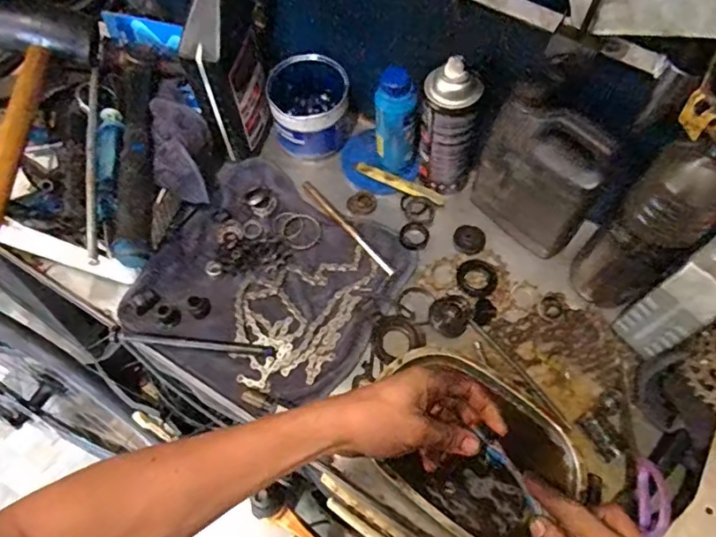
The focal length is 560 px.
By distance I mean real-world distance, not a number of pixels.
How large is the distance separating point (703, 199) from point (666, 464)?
0.856 ft

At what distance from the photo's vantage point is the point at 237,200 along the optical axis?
0.707m

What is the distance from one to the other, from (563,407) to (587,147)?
271mm

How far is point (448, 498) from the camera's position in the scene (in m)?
0.539

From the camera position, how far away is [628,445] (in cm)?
55.9

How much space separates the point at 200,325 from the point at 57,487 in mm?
268

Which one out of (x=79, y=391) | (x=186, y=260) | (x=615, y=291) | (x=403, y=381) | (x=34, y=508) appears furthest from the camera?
(x=79, y=391)

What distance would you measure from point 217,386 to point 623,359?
17.76 inches

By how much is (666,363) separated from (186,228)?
0.563m

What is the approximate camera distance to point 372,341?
616 millimetres

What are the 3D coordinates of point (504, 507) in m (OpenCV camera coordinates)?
(0.139, 0.227, 0.527)

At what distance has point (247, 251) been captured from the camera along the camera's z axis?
67.4cm

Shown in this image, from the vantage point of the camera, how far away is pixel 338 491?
63.5 cm

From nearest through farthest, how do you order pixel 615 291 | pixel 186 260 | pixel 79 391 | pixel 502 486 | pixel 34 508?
pixel 34 508 < pixel 502 486 < pixel 615 291 < pixel 186 260 < pixel 79 391

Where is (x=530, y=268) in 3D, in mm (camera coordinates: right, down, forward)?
(208, -1, 669)

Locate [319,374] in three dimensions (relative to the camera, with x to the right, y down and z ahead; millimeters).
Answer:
(-41, 114, 598)

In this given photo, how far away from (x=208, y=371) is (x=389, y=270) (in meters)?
0.235

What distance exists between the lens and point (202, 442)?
41.3 centimetres

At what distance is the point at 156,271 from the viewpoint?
0.645m

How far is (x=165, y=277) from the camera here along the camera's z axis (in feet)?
2.113

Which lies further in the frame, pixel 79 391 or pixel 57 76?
pixel 79 391

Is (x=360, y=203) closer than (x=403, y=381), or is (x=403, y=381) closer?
(x=403, y=381)

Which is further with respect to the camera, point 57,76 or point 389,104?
point 57,76
